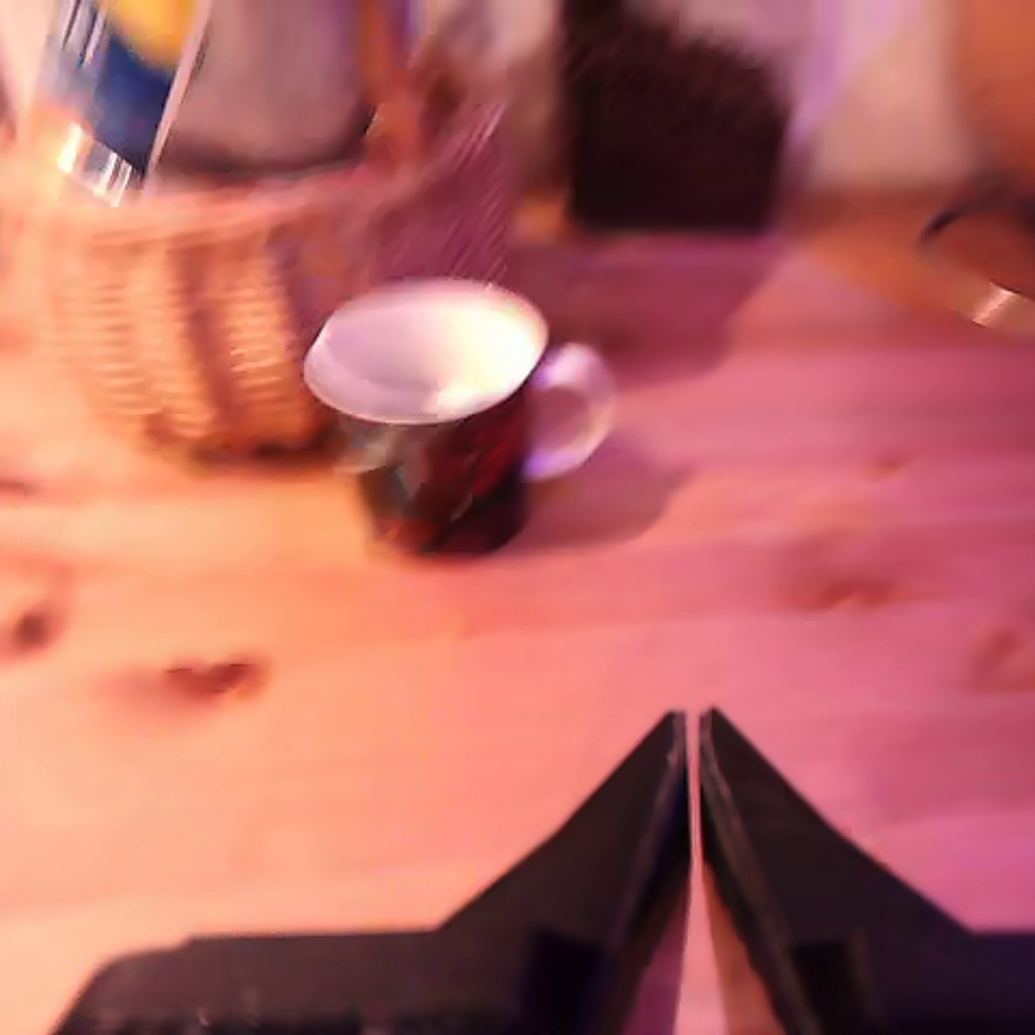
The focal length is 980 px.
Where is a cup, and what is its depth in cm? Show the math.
Pixel: (440, 430)
Edges: (343, 309), (528, 484)
Size in the image = √((528 - 343)² + (484 - 309)²) = 255 px
Real size ≈ 9.8 cm
Distance from the camera = focal length · real size / size in the image = 980 · 9.8 / 255 = 37.7 cm
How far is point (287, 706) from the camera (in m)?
0.337
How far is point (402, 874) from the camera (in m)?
0.294
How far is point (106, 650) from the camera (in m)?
0.351
